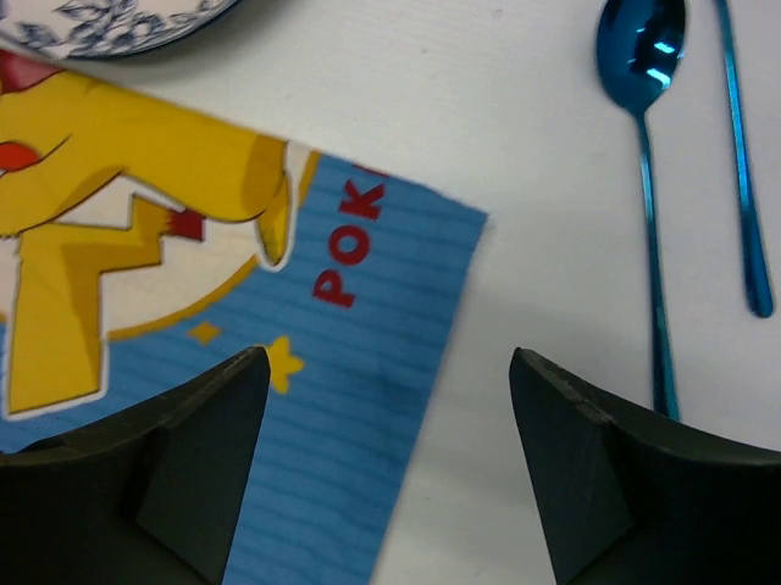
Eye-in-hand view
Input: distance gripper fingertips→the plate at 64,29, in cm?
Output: 24.8 cm away.
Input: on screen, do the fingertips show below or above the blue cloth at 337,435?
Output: The fingertips appear above the blue cloth at 337,435 in the image.
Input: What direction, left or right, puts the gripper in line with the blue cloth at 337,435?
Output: Left, that's it.
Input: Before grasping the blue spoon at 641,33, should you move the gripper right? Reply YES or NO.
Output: YES.
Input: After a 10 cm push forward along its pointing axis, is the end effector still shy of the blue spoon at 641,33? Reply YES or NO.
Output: YES.
